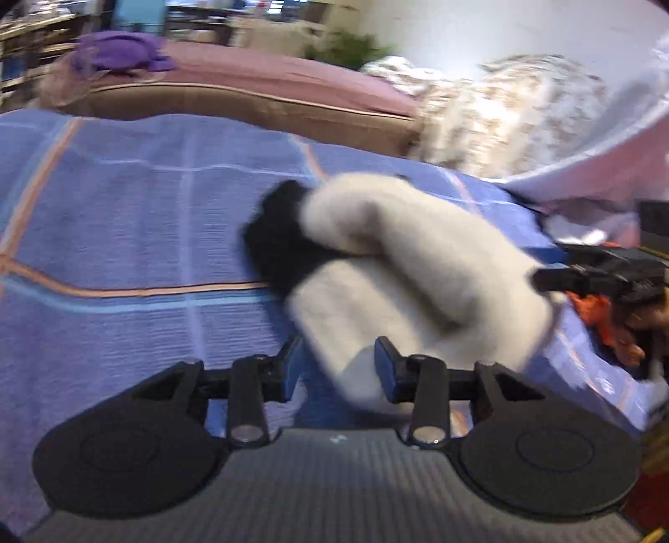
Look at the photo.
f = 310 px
In the real scene, point (172, 31) and point (227, 85) are separated by 161.5 inches, point to point.
For point (172, 31) versus point (388, 112), closer to the camera is point (388, 112).
For point (142, 319) versus point (415, 146), closer to the camera is point (142, 319).
The depth of point (308, 286) is 7.6 inches.
Along the camera's viewing axis, point (371, 222) is 7.1 inches out.
The z-distance from the camera to point (227, 85) is 25.3 inches.
Point (308, 286) and point (371, 222) sit about 2.2 inches from each other.
Straight-line distance, point (388, 112) to point (142, 319): 41.0 inches.
